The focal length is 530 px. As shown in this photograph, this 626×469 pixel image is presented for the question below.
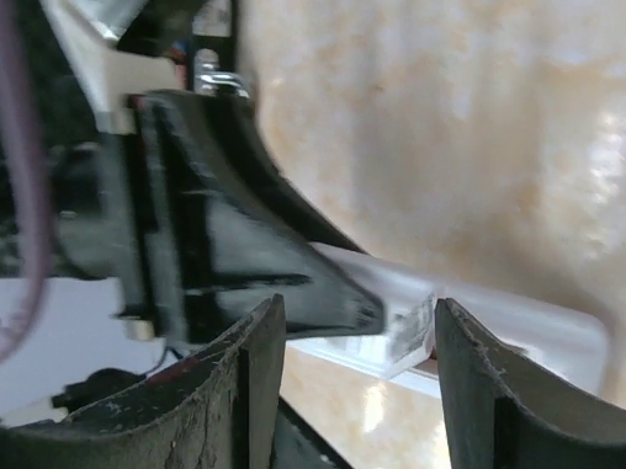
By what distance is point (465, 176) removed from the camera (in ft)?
0.78

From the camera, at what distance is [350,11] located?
299 millimetres

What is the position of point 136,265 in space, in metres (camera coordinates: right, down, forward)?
(-0.067, 0.012, 0.213)

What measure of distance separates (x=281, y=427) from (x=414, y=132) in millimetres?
295

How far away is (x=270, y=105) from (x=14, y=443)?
1.221 feet

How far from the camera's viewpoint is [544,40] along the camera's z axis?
0.637 ft

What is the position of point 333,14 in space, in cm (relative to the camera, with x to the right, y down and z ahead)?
(1.3, -13.0, 31.4)

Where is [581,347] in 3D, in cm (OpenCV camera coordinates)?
(9.8, 4.2, 18.5)

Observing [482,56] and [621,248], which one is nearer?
[621,248]

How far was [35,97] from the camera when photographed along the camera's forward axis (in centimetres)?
60.5

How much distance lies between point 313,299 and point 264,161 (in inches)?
2.82

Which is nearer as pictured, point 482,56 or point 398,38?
point 482,56

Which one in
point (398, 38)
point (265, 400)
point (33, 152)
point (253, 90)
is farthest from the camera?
point (253, 90)

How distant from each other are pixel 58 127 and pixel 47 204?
17.24 inches

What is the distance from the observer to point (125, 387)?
489mm

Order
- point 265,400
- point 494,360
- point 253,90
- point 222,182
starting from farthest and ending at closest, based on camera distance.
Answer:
point 253,90 → point 222,182 → point 265,400 → point 494,360

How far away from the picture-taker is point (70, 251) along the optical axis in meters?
0.23

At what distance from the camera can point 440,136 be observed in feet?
0.82

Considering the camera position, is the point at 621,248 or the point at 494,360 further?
the point at 621,248

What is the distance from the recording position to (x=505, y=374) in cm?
8.8

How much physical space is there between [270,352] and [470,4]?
6.98 inches

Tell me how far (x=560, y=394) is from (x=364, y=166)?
237 millimetres

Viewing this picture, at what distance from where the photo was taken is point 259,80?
16.09 inches
